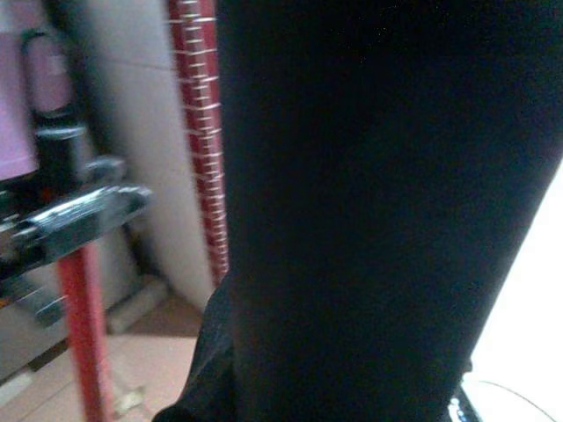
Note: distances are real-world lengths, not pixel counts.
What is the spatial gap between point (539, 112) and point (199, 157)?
70.9cm

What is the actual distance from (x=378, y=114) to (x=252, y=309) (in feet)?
0.130

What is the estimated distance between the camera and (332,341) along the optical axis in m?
0.062

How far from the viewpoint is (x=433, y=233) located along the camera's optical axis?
2.11 inches

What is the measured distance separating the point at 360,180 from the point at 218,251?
78.7 centimetres

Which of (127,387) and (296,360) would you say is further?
(127,387)

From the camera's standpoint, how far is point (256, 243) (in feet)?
0.196

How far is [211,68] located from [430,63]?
2.131 ft

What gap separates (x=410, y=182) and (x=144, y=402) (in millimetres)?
1001

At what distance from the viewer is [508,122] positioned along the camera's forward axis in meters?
0.050

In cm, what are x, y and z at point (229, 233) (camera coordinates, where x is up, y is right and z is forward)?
(-0.5, -1.0, 6.6)

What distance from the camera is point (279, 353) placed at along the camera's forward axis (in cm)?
6.5

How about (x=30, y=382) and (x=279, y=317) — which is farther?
(x=30, y=382)

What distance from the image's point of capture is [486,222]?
0.172 ft

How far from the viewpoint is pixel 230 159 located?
5.6 centimetres

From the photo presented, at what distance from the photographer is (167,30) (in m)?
0.638

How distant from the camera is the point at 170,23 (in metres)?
0.616

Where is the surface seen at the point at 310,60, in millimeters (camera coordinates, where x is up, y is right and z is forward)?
(21, 4, 50)

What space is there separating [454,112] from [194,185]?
0.751m

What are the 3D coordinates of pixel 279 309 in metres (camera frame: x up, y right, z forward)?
(-0.018, 0.000, 0.062)

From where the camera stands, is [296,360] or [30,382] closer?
[296,360]
